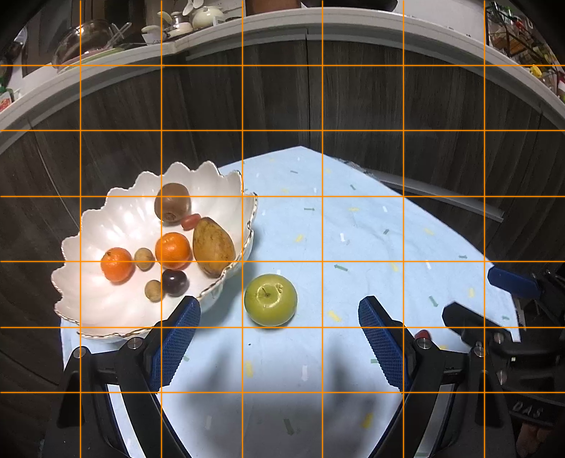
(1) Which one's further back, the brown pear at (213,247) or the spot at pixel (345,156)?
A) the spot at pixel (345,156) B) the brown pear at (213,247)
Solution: A
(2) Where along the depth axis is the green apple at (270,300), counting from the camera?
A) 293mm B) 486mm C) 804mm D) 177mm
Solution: D
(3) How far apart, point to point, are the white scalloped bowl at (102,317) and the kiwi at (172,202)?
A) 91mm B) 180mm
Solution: B
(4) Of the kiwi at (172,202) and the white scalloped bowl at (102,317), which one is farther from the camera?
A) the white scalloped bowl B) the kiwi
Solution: B
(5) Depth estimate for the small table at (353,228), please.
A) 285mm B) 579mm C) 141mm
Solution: A
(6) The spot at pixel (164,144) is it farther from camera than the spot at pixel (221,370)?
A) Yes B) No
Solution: A
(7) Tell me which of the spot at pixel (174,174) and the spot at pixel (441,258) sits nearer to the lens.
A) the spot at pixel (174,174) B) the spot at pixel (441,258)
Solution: B
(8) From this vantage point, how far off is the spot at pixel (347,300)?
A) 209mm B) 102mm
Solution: A
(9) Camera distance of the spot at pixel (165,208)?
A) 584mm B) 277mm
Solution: B
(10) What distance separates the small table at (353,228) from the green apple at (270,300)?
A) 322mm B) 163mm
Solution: B
